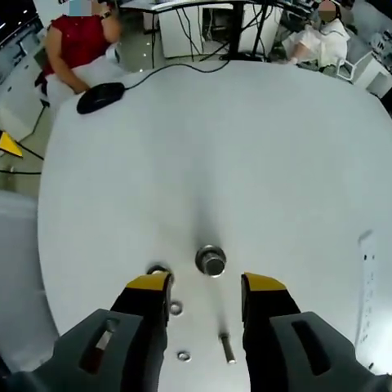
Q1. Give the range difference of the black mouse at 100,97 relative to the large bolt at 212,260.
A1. 120 mm

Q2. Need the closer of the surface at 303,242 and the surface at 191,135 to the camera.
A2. the surface at 303,242

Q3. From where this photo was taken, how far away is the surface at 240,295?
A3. 192 mm

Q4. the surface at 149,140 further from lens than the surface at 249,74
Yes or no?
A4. no

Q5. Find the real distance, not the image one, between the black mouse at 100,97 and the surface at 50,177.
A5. 184 mm

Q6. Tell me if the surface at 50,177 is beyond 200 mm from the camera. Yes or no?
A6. yes

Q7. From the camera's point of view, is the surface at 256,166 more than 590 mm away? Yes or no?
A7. no

